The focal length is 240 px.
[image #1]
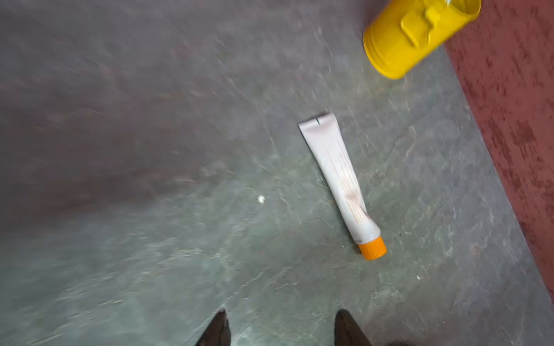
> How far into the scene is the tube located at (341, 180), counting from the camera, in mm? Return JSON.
{"answer_mm": 281}
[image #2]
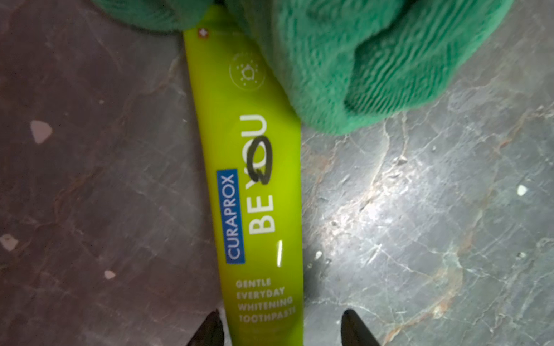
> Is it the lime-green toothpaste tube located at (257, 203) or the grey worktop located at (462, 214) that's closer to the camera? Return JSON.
{"answer": "lime-green toothpaste tube"}
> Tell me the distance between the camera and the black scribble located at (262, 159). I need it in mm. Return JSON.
{"answer_mm": 87}
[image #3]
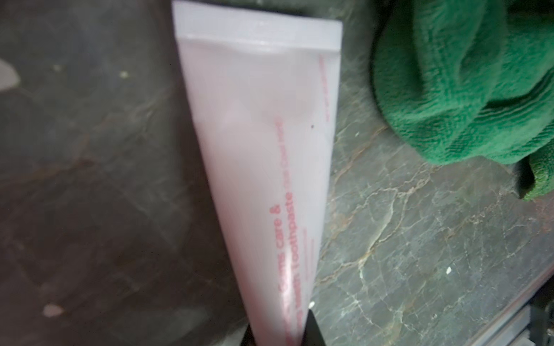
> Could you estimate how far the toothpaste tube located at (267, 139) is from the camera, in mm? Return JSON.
{"answer_mm": 68}
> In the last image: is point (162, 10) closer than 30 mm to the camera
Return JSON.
{"answer": false}
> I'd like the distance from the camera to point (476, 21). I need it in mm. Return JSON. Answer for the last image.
{"answer_mm": 70}
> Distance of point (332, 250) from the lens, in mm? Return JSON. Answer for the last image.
{"answer_mm": 111}
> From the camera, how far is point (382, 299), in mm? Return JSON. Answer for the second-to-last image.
{"answer_mm": 115}
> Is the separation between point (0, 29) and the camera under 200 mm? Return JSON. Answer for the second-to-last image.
{"answer": true}
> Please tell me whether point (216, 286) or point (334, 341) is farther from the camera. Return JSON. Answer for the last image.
{"answer": "point (334, 341)"}
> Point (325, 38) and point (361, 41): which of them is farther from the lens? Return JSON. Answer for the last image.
{"answer": "point (361, 41)"}
